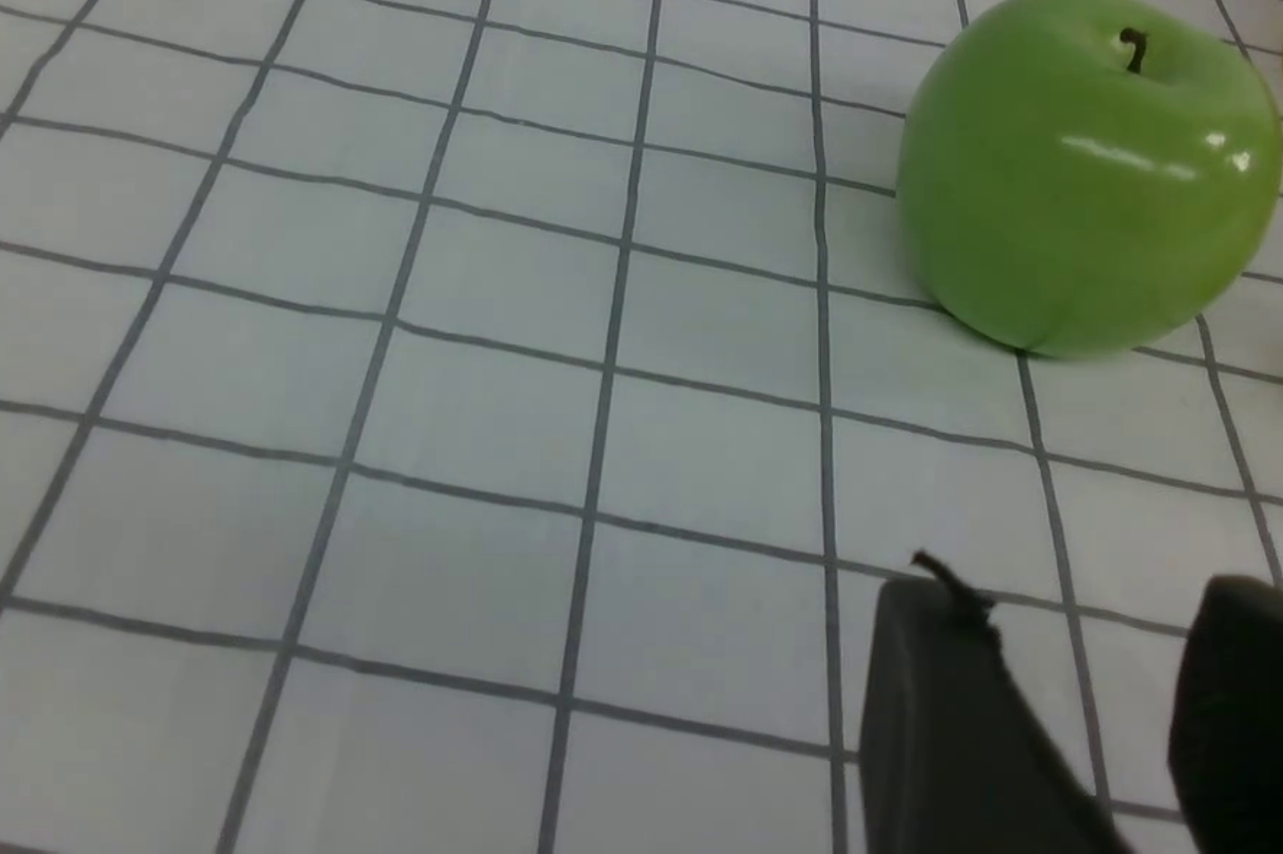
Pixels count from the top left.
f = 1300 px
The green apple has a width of 0.076m.
